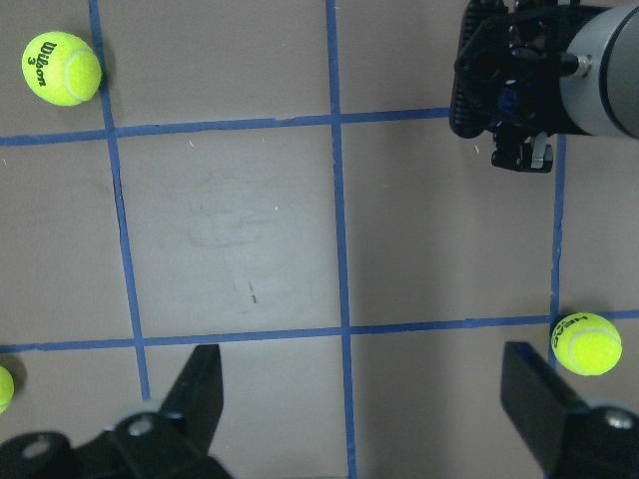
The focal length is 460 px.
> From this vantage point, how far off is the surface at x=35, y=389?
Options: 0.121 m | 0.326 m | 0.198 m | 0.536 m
0.536 m
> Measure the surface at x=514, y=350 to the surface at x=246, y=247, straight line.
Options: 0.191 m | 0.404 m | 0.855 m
0.404 m
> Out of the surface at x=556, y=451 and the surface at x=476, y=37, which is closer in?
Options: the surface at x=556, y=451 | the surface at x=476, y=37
the surface at x=556, y=451
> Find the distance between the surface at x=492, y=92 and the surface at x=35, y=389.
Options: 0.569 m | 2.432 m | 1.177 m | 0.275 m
0.569 m
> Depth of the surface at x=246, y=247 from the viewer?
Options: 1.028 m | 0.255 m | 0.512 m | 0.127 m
0.512 m
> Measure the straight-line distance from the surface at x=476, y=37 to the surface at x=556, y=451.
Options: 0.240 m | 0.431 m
0.240 m
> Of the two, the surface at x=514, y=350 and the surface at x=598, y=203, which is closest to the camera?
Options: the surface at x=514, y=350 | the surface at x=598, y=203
the surface at x=514, y=350
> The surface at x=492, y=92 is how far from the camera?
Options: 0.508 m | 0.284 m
0.284 m
